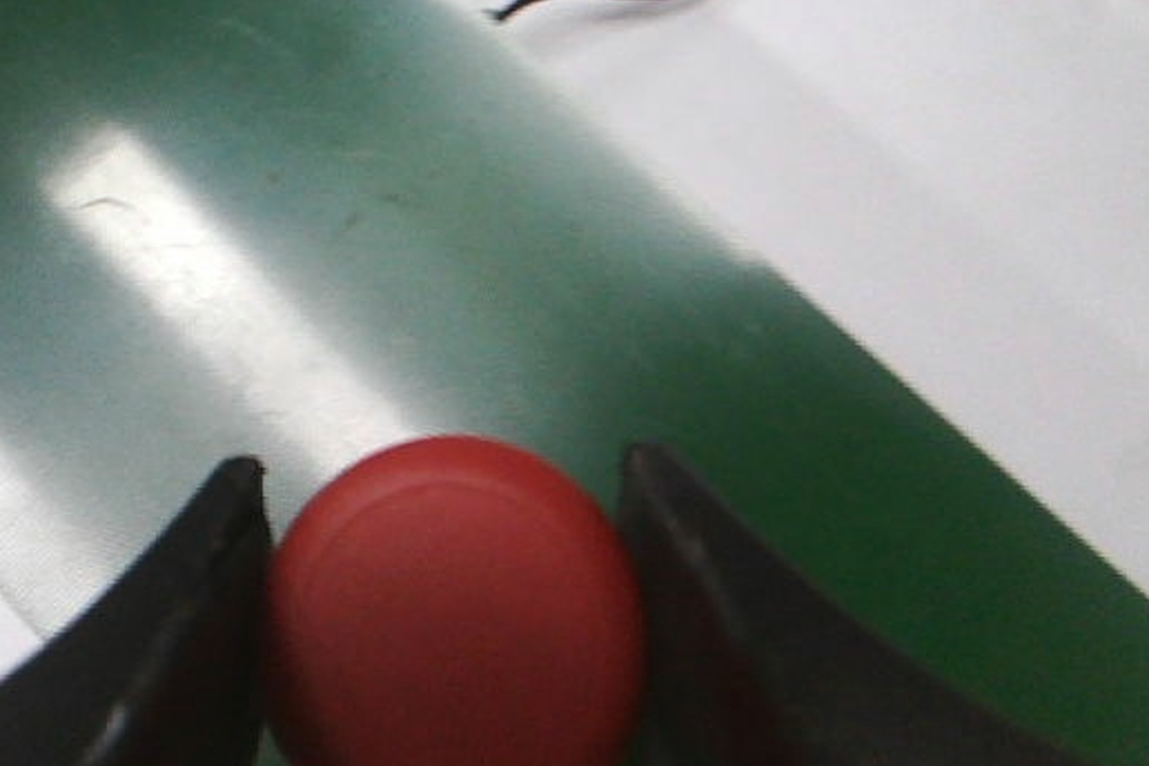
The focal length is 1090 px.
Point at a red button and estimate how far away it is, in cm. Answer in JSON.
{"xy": [457, 615], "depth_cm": 10.5}
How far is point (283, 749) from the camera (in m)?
0.104
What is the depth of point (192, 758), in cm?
8.0
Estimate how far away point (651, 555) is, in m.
0.099
